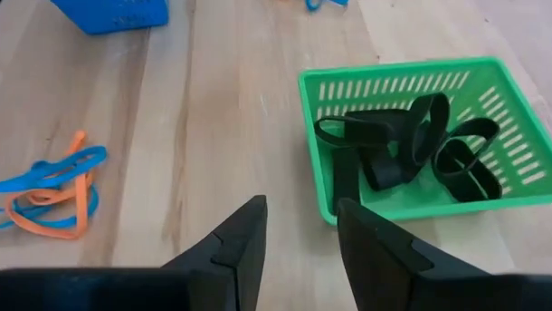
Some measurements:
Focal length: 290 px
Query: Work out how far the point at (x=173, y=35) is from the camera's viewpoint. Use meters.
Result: 0.314 m
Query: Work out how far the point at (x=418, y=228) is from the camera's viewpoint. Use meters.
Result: 0.212 m
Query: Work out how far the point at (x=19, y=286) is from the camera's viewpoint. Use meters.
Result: 0.034 m
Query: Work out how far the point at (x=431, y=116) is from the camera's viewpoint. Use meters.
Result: 0.214 m
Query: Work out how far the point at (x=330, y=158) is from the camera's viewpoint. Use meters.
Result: 0.235 m
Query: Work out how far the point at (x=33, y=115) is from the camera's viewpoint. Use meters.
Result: 0.266 m
